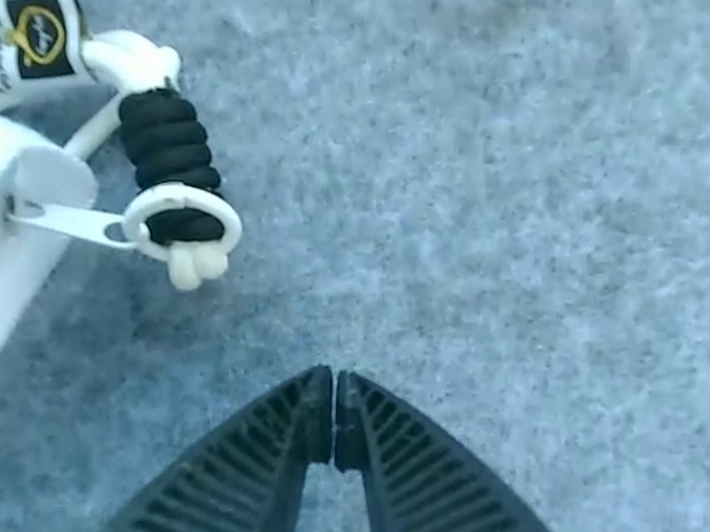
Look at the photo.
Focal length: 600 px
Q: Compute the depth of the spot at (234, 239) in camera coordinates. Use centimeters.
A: The camera is 12.3 cm from the spot at (234, 239).
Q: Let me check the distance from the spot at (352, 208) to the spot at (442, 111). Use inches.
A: It comes to 1.2 in.
